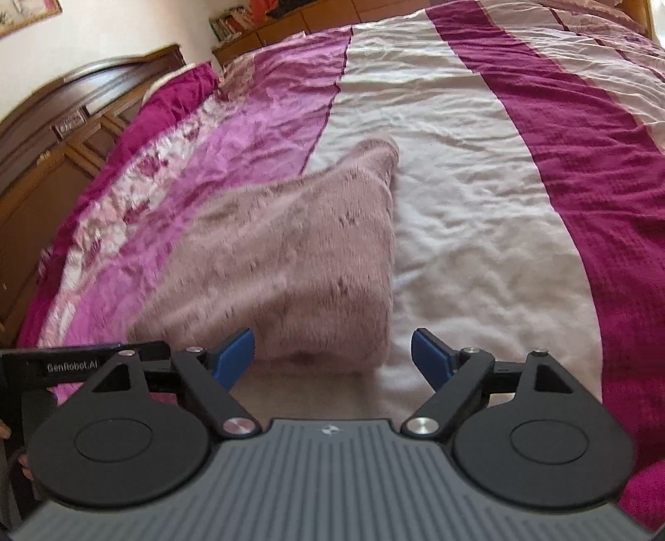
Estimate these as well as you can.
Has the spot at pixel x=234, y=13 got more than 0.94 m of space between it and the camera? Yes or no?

yes

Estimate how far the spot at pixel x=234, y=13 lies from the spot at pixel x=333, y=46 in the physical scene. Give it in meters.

1.951 m

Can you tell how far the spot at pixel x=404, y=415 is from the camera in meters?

0.170 m

